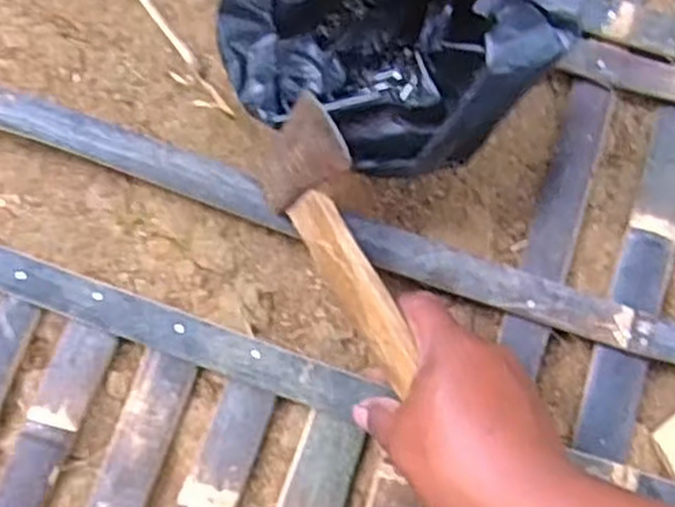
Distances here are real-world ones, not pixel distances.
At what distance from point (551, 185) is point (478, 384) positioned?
6.47 inches

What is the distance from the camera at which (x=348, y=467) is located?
472 millimetres

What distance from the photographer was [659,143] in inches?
19.76

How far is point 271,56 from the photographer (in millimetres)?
471

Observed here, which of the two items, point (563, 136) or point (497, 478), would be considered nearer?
point (497, 478)

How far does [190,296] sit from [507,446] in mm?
225

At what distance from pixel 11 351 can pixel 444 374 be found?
0.273 meters

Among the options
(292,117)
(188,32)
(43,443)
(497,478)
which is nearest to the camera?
(497,478)

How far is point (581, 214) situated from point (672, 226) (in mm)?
56

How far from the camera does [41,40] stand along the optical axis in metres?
0.555

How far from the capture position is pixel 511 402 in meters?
0.386

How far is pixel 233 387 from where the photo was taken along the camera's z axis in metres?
0.485

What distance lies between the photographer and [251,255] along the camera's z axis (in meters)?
0.511

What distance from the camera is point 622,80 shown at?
501 millimetres

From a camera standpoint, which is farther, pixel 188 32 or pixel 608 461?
pixel 188 32

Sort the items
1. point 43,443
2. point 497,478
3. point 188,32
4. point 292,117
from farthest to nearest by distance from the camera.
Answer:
point 188,32 > point 43,443 > point 292,117 > point 497,478

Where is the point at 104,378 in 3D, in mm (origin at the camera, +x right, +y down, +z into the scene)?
(-142, 76, 496)

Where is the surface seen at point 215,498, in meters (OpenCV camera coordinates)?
(-0.071, 0.142, 0.472)

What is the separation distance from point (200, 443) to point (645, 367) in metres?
0.269

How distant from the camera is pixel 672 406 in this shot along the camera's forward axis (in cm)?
48.5

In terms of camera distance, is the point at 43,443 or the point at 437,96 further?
the point at 43,443

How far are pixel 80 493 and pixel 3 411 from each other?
0.228 feet

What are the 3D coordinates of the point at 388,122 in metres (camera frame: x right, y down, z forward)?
(0.029, -0.074, 0.450)
